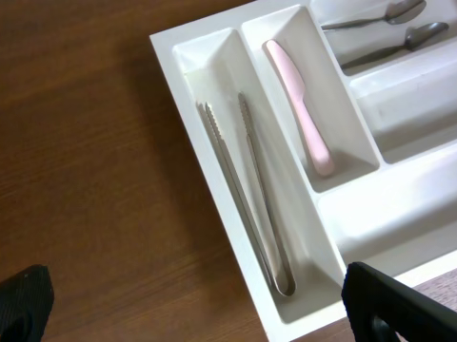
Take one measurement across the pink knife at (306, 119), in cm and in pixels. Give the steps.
Actual span: about 17.2 cm
Endpoints: (275, 42), (329, 175)
Apparent span = sqrt((329 - 275)^2 + (175 - 42)^2) = 144 px
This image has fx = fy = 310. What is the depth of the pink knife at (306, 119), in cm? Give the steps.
Depth = focal length * actual span / apparent span = 310 * 17.2 / 144 = 37.0 cm
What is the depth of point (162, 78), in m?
0.37
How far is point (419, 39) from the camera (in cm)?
37.7
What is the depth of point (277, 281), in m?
0.34
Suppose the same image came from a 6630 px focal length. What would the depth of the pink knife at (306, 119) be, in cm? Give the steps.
Depth = focal length * actual span / apparent span = 6630 * 17.2 / 144 = 791.9 cm
